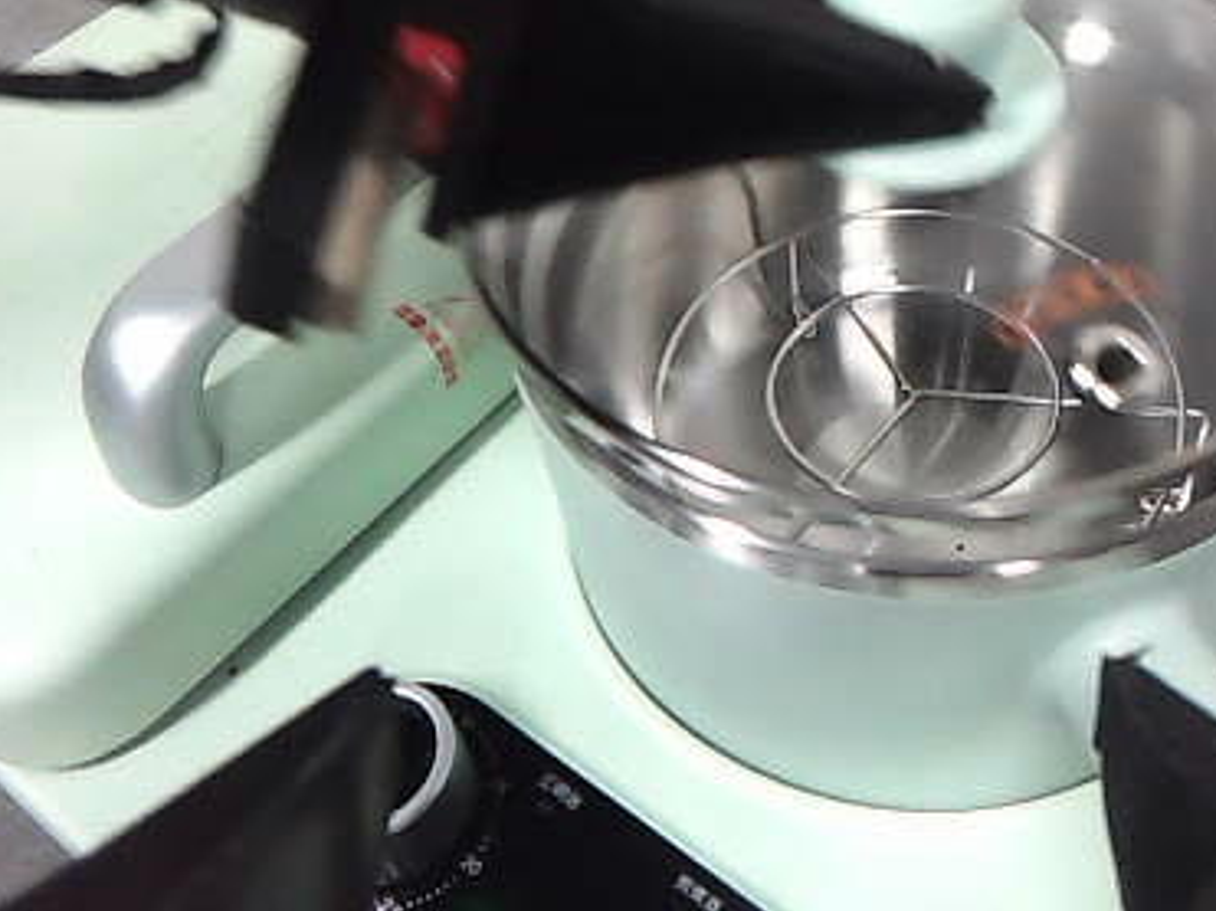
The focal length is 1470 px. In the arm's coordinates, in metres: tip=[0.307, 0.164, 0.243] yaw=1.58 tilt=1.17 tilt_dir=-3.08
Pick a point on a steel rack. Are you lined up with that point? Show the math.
Steel rack: pixel (912, 375)
Where the gripper would land, going straight down: below the picture
Error right in the picture: about 0.024 m
Error up in the picture: about 0.154 m
Picture right, in the arm's axes = (cos(yaw), sin(yaw)) = (cos(1.58), sin(1.58)) = (-0.009, 1.000)
Picture up, in the arm's axes = (-sin(yaw), cos(yaw)) = (-1.000, -0.009)
Move = error right * picture right + error up * picture up = 0.024 * (-0.009, 1.000) + 0.154 * (-1.000, -0.009) = (-0.154, 0.023) m
Target = tip + move = (0.307, 0.164) + (-0.154, 0.023) = (0.153, 0.187) m
Distance to move = sqrt((-0.154)^2 + 0.023^2) = 0.156 m
Lined up (within 0.02 m)? 0.156 >= 0.02, so no
